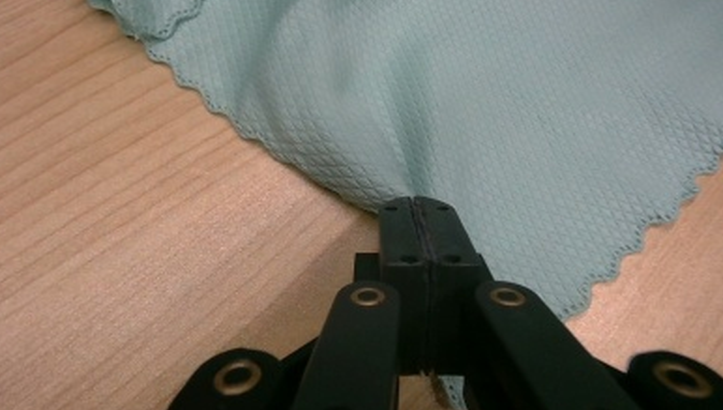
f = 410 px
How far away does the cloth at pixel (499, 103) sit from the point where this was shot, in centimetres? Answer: about 13.4 cm
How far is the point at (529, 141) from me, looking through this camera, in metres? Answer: about 0.129 m
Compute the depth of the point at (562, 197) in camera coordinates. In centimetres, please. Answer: about 12.2 cm
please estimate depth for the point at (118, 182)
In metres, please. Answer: about 0.117 m
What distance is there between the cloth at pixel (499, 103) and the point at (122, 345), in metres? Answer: about 0.129 m
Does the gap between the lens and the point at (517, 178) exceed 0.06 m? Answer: yep
